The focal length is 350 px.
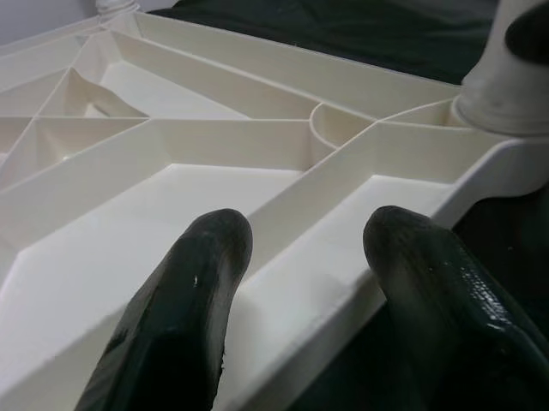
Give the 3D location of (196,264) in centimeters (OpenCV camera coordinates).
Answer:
(-1.6, 1.2, 6.7)

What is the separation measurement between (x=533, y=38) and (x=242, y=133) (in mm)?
133

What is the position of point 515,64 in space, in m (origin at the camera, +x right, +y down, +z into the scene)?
(0.095, -0.056, 0.140)

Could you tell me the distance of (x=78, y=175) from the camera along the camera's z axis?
182 millimetres

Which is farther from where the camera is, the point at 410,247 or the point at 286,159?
the point at 286,159

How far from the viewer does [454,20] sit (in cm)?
32.6

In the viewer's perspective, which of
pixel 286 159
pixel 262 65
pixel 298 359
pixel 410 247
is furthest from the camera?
pixel 262 65

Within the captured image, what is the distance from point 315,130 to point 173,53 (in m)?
0.180

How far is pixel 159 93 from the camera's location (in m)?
0.296

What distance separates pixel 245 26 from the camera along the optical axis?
0.398 metres

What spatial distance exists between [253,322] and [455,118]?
0.136 metres

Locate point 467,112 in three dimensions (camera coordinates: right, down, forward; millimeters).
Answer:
(89, -44, 165)

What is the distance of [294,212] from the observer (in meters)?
0.152

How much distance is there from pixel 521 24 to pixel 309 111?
109mm

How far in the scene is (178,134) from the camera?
20.0cm

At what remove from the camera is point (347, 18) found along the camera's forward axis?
1.210ft

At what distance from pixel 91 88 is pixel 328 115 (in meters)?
0.193

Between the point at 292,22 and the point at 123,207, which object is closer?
the point at 123,207

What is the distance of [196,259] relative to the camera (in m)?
0.069

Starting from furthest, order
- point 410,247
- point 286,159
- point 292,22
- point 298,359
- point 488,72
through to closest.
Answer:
point 292,22 > point 286,159 > point 488,72 > point 298,359 > point 410,247

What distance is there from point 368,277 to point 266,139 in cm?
10.4

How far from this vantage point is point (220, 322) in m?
0.071

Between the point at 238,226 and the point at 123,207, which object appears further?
the point at 123,207
